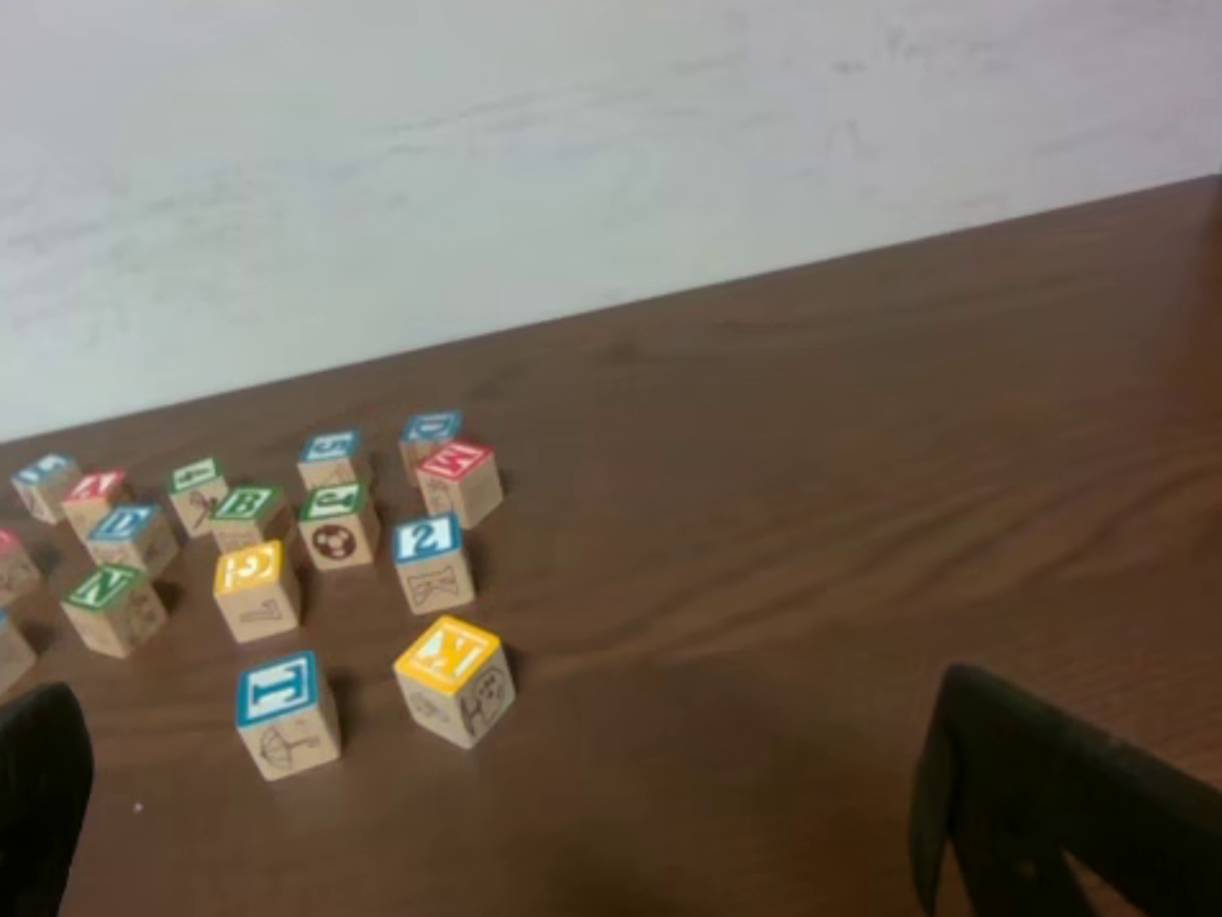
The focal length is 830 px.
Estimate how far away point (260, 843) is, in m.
0.286
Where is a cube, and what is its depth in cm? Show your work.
Location: (452, 669)
Edge pixels: (417, 640), (495, 718)
Size in the image = √((495 − 417)² + (718 − 640)²) = 110 px
Real size ≈ 4.0 cm
Distance from the camera = focal length × real size / size in the image = 830 × 4.0 / 110 = 30.2 cm
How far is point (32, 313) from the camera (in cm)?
59.0
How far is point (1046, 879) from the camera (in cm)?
8.0
